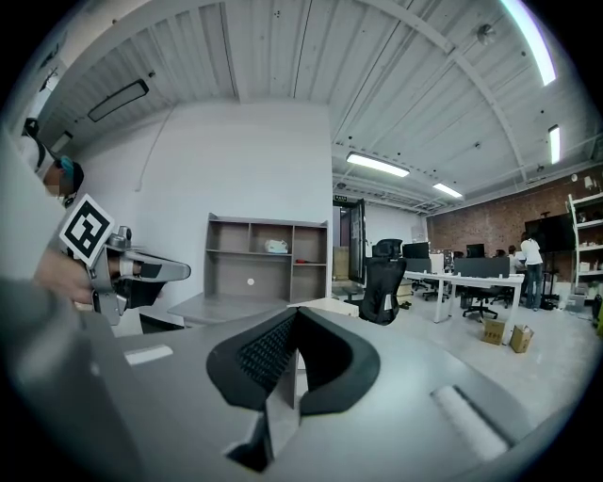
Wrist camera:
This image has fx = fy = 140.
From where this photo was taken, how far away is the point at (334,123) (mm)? It's about 1675mm away.
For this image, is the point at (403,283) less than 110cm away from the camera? No.
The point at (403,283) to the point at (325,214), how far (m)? Roughly 2.662m.
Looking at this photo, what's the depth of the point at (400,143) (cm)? I'd say 180.0cm.
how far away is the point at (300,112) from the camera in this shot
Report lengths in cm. Depth: 126.8cm.
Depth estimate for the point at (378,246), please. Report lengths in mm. Somewhere near 1268mm.
